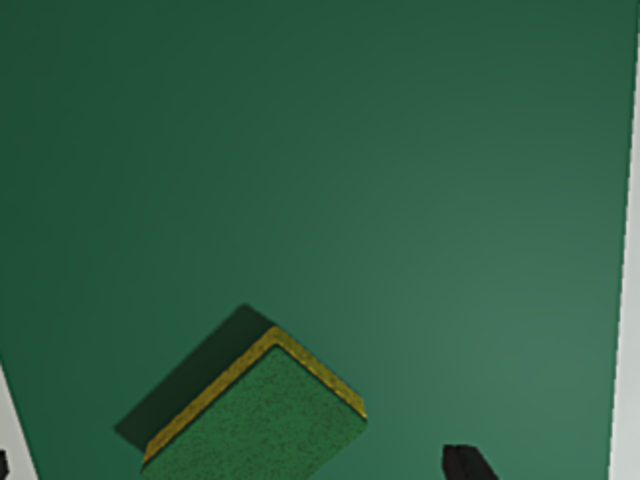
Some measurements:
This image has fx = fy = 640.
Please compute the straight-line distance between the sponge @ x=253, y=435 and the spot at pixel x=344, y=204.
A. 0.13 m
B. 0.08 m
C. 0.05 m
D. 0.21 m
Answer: A
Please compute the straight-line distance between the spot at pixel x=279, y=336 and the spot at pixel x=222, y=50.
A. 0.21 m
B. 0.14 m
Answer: B
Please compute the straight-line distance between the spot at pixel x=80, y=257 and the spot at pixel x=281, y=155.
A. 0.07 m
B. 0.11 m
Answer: B
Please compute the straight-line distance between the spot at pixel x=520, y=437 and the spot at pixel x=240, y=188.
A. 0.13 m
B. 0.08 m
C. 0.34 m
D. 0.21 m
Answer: D
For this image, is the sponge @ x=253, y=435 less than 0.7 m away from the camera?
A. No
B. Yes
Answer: B
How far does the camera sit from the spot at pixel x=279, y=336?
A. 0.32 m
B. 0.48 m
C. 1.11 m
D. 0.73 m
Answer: A
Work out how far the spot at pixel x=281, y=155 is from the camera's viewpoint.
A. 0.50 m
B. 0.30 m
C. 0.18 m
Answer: B
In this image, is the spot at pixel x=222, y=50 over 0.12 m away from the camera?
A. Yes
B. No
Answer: A
